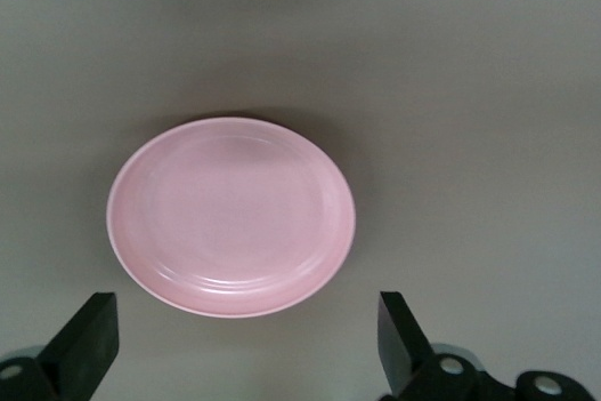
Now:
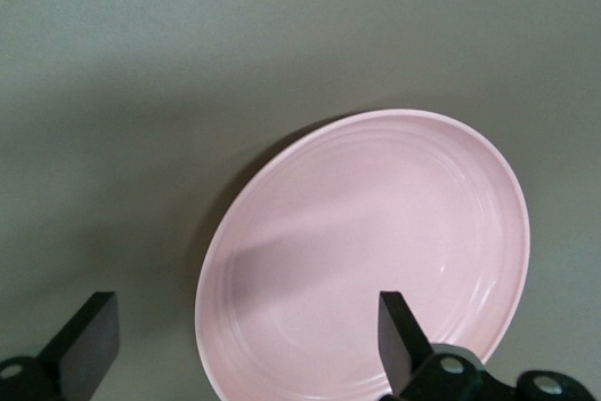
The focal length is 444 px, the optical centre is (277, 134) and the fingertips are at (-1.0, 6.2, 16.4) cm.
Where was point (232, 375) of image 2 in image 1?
[131, 245]
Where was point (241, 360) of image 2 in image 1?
[141, 237]
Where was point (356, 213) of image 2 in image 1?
[239, 177]
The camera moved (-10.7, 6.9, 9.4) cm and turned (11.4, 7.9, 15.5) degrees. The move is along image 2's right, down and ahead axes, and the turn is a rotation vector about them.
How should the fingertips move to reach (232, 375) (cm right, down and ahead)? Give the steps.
Match in image 1: (131, 245)
Lens distortion: small
Without the rotation = (131, 245) rotated by (-11.4, -7.9, -15.5) degrees = (98, 404)
Shift in x = 98 - 232 = -134 px
Pixels from centre = 98 - 277 = -179 px
Depth = (focal length × move right - pixels from centre × move ahead) / shift = (444 × (-10.7) - (-179) × 9.4) / (-134) = (-4750.8 - (-1682.6)) / (-134) = -3068.2 / (-134) = 22.9 cm
Right of the camera ≈ -2.4 cm
Down from the camera ≈ 12.6 cm
From the fingertips = (right, down, depth) - fingertips = (-2.4, 12.6, 22.9) - (-1.0, 6.2, 16.4) = (-1.4, 6.4, 6.5) cm
Between the fingers? no
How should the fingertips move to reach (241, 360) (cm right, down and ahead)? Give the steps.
Match in image 1: (141, 237)
Lens distortion: small
Without the rotation = (141, 237) rotated by (-11.4, -7.9, -15.5) degrees = (108, 391)
Shift in x = 108 - 241 = -133 px
Pixels from centre = 108 - 277 = -169 px
Depth = (focal length × move right - pixels from centre × move ahead) / shift = (444 × (-10.7) - (-169) × 9.4) / (-133) = (-4750.8 - (-1588.6)) / (-133) = -3162.2 / (-133) = 23.8 cm
Right of the camera = (x - centre x) × depth / focal length = (241 - 277) × 23.8 / 444 = -1.9 cm
Down from the camera = (y - centre y) × depth / focal length = (360 - 134) × 23.8 / 444 = 12.1 cm
From the fingertips = (right, down, depth) - fingertips = (-1.9, 12.1, 23.8) - (-1.0, 6.2, 16.4) = (-0.9, 5.9, 7.4) cm
Between the fingers? no
